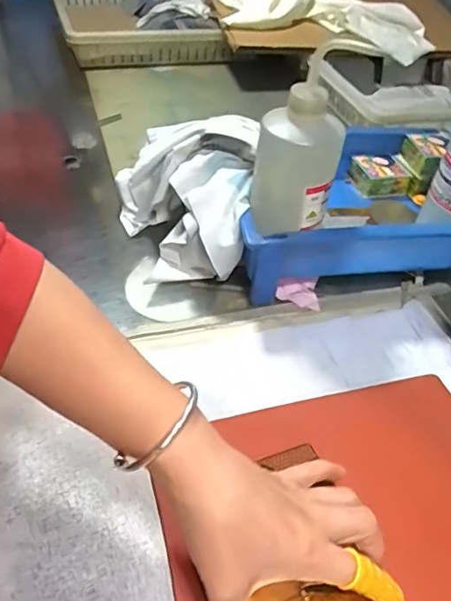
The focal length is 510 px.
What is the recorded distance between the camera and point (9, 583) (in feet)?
1.029

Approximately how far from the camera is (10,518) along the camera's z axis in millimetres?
339

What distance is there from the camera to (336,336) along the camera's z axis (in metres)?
0.481

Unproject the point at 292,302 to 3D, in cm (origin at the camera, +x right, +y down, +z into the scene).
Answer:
(6.6, 0.2, 51.0)

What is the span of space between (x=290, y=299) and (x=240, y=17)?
0.596 meters

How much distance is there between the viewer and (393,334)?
0.495 meters

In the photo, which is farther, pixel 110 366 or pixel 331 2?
pixel 331 2

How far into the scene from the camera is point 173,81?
90.9 cm

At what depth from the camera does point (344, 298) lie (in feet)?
1.733

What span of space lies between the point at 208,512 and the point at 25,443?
178 mm

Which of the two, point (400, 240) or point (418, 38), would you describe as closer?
point (400, 240)

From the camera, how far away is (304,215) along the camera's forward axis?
44.3 cm

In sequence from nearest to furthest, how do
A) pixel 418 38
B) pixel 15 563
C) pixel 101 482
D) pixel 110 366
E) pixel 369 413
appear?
pixel 110 366, pixel 15 563, pixel 101 482, pixel 369 413, pixel 418 38

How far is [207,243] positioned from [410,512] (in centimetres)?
27.1

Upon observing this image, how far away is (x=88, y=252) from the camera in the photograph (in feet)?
1.772

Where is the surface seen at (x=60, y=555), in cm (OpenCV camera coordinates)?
(-10.5, 16.1, 32.7)

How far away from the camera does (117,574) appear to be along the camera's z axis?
1.063 feet

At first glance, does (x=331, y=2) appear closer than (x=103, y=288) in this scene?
No

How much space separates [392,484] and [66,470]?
23.2cm

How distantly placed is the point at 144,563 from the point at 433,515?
7.74 inches

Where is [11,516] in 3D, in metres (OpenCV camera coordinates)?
(-0.142, 0.143, 0.340)

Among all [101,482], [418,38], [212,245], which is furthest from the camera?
[418,38]

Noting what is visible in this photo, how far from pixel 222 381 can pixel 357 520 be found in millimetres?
158
